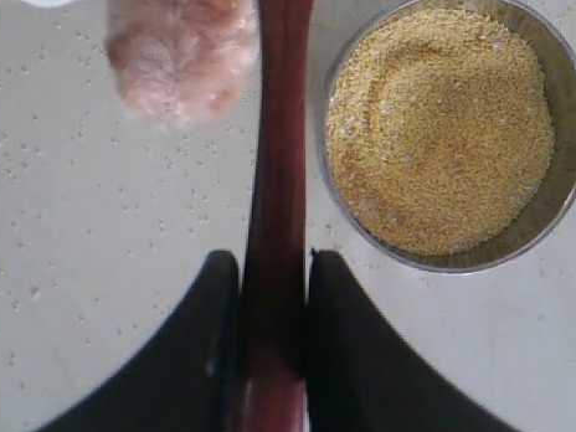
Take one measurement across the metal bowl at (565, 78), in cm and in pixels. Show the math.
True span ≈ 13.7 cm
Opposite edges: (395, 8), (518, 255)
Span in pixels = √((518 - 395)² + (255 - 8)²) = 276 px
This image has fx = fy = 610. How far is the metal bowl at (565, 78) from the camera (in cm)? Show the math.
Depth = focal length · true span / span in pixels = 610 · 13.7 / 276 = 30.3 cm
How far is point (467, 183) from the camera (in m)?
0.324
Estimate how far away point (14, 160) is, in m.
0.327
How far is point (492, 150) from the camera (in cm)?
32.6
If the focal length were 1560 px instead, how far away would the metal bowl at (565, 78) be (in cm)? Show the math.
Depth = focal length · true span / span in pixels = 1560 · 13.7 / 276 = 77.4 cm
